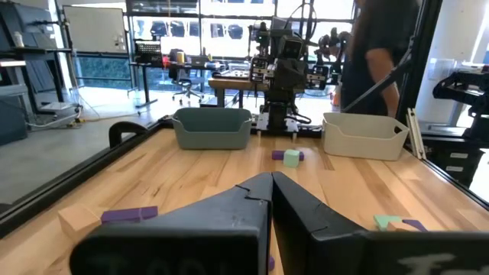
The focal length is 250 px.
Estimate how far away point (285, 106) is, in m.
0.744
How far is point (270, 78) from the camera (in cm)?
58.4
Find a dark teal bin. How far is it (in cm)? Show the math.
Pixel: (201, 136)
Edge pixels: (174, 128), (250, 128)
Apparent size = 250 − 174 = 76 px
Real size ≈ 18.4 cm
Depth = focal length × real size ÷ apparent size = 250 × 18.4 ÷ 76 = 60.5 cm
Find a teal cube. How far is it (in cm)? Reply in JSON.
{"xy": [293, 153], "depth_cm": 55.4}
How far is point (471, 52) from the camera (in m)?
2.040
